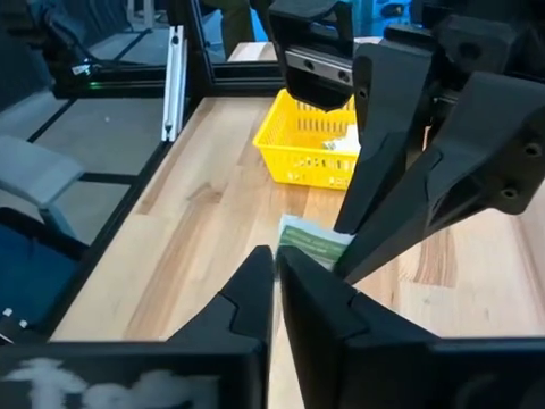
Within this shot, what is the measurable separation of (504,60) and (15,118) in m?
2.95

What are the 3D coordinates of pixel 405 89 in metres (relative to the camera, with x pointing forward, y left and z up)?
(0.130, -0.046, 0.040)

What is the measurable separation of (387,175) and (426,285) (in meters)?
0.20

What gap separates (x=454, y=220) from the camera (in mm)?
142

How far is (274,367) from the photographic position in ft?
0.86

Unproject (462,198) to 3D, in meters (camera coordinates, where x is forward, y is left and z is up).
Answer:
(0.139, -0.069, 0.002)

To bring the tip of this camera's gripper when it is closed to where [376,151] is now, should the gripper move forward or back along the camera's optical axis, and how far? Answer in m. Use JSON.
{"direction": "forward", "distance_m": 0.021}

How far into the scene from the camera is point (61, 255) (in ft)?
1.88

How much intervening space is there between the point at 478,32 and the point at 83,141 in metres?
2.31

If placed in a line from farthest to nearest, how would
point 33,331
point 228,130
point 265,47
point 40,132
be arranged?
1. point 40,132
2. point 265,47
3. point 228,130
4. point 33,331

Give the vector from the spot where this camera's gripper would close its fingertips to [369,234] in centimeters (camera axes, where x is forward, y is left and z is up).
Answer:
(1.1, -2.7, 0.8)

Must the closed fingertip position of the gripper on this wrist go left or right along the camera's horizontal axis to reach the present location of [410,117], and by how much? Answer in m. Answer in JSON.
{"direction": "right", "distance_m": 0.044}

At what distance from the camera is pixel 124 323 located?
300mm

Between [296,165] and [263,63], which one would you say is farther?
[263,63]

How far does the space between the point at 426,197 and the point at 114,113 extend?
2487mm

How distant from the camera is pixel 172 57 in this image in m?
0.48

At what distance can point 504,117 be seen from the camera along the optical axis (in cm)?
11.3

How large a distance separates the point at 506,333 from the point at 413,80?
22.0 centimetres

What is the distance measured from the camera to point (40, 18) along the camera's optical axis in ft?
1.80

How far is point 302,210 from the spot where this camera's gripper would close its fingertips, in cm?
25.9

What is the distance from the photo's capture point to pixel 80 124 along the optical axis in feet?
7.36

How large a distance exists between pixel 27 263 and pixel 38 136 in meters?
2.02

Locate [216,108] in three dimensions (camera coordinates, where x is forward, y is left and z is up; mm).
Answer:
(527, 81, 138)

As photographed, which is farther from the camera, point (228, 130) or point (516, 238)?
point (228, 130)

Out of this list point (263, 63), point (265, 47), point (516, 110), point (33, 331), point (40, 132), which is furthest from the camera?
point (40, 132)

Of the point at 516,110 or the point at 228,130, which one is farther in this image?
the point at 228,130

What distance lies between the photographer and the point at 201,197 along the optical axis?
398 millimetres
